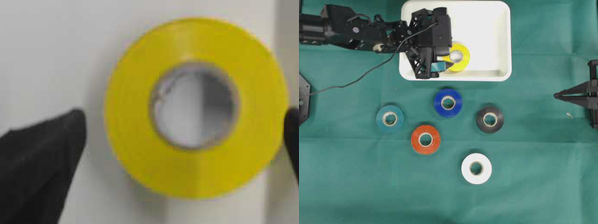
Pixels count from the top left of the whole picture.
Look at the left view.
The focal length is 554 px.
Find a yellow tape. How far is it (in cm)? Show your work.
Location: (195, 108)
Opposite edges: (196, 18), (196, 197)
Size in the image = 197 - 18 = 179 px
Physical size ≈ 7.1 cm
Depth = focal length * physical size / size in the image = 554 * 7.1 / 179 = 22.0 cm
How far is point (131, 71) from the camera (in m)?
0.224
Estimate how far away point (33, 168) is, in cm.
12.8
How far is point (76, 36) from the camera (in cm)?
25.6
